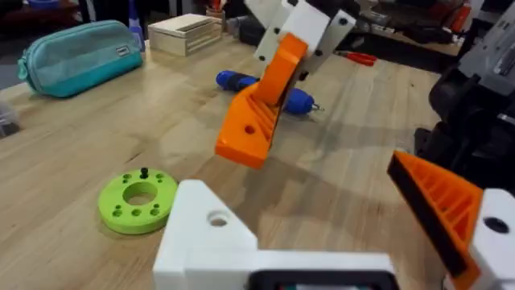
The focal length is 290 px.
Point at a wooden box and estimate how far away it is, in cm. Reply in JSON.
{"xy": [185, 32], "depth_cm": 71.8}
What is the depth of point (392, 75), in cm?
80.2
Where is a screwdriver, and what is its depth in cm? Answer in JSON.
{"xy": [298, 101], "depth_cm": 54.3}
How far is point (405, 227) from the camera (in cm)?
37.5
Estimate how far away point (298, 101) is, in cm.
54.3
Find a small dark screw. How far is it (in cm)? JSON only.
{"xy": [144, 172], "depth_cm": 36.2}
